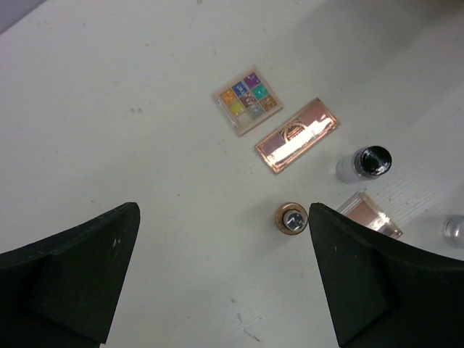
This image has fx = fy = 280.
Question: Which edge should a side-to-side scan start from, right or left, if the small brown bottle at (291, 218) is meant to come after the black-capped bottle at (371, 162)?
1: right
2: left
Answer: 1

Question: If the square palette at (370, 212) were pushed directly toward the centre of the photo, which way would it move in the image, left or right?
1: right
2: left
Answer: 2

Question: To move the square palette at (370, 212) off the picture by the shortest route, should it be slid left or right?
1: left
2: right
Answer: 2

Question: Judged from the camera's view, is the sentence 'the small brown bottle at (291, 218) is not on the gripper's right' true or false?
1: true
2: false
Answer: 2

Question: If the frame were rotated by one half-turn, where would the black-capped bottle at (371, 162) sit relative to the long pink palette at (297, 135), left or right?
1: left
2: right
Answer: 1

